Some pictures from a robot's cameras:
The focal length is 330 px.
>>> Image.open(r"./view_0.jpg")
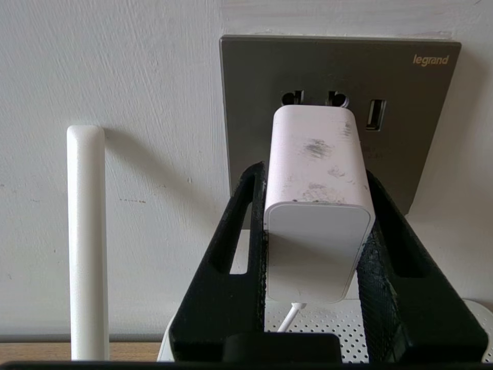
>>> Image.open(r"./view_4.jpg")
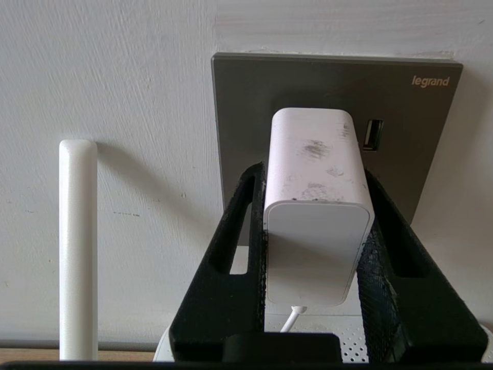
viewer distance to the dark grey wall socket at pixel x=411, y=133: 13 centimetres.
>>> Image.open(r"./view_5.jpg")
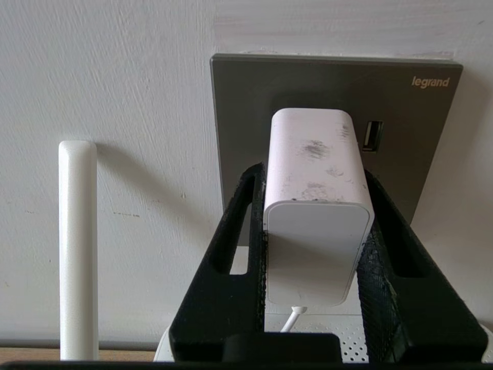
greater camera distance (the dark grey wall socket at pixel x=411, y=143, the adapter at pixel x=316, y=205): The dark grey wall socket.
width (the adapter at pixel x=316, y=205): 3 centimetres.
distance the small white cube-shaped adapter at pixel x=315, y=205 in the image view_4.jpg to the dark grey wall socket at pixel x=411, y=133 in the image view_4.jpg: 6 centimetres.
